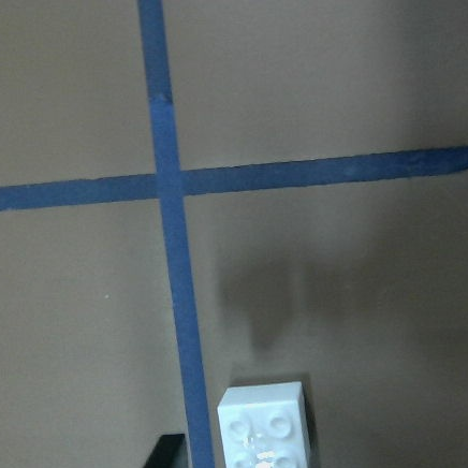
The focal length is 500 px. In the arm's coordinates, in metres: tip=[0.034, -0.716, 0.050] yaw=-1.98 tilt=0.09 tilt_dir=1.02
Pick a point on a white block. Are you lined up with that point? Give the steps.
White block: pixel (263, 426)
Where the gripper would land: (344, 386)
Error right in the image ~ -0.031 m
Error up in the image ~ -0.010 m
Image right, in the arm's axes = (cos(yaw), sin(yaw)) = (cos(-1.98), sin(-1.98)) = (-0.398, -0.917)
Image up, in the arm's axes = (-sin(yaw), cos(yaw)) = (0.917, -0.398)
Move = error right * image right + error up * image up = -0.031 * (-0.398, -0.917) + (-0.010) * (0.917, -0.398) = (0.003, 0.032) m
New position = tip + move = (0.034, -0.716) + (0.003, 0.032) = (0.037, -0.684) m
Distance to move = sqrt(0.003**2 + 0.032**2) = 0.032 m
Lined up (within 0.02 m)? 0.032 >= 0.02, so no
